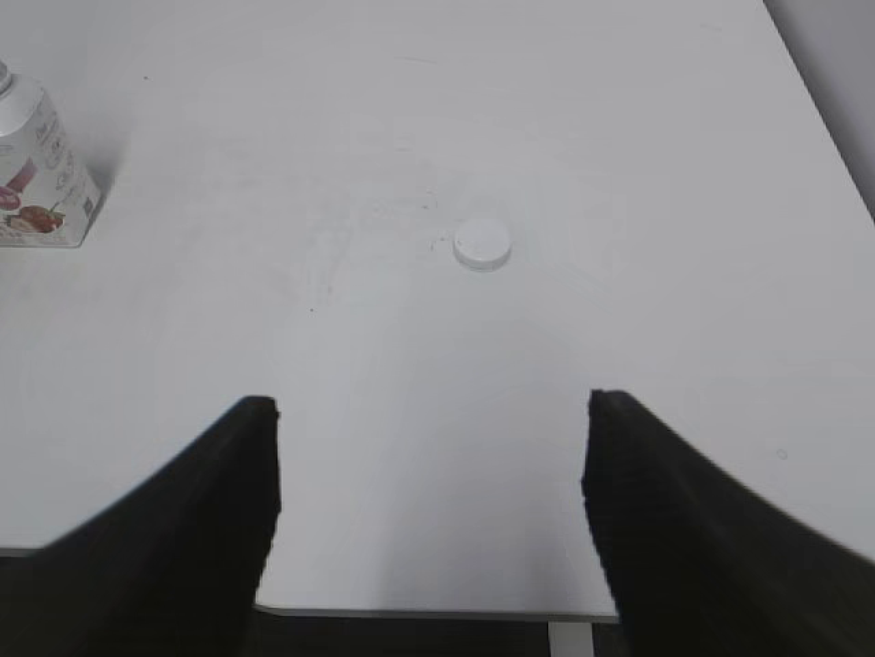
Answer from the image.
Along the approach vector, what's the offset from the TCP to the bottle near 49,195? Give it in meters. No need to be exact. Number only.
0.31

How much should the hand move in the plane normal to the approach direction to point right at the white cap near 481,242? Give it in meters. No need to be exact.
right: 0.04 and down: 0.07

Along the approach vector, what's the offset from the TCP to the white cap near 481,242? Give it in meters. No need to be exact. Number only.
0.32

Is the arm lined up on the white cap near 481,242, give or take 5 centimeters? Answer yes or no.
no

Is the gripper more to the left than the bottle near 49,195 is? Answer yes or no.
no

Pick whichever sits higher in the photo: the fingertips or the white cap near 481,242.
the white cap near 481,242

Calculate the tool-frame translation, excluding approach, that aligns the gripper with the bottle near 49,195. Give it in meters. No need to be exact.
left: 0.23 and down: 0.04

